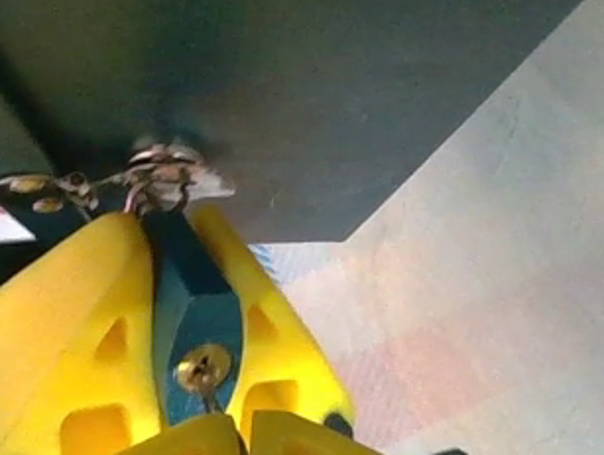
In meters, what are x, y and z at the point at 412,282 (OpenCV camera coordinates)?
(0.044, 0.022, 0.319)

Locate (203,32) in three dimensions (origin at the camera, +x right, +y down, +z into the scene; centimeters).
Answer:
(-1.0, -2.0, 7.9)

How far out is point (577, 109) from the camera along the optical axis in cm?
16.1

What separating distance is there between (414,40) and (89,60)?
3.6 cm

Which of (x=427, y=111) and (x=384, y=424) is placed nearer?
(x=427, y=111)

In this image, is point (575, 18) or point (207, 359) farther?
point (575, 18)

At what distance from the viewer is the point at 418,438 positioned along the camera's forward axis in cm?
41.5

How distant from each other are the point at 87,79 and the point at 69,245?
1.41 inches

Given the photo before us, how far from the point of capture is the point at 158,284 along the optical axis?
0.357 ft

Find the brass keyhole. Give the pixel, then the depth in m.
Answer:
(201, 371), 0.108 m

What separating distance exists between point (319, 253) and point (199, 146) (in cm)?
36.7

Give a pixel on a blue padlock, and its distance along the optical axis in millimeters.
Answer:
(195, 314), 103 millimeters

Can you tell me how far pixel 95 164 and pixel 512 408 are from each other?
19.2 centimetres

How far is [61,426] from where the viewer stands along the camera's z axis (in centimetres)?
10.7

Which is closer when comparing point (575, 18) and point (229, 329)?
point (229, 329)

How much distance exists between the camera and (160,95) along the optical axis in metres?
0.094

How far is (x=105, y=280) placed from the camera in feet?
0.349

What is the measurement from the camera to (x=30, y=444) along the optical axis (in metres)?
0.103

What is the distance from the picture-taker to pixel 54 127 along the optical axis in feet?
0.328
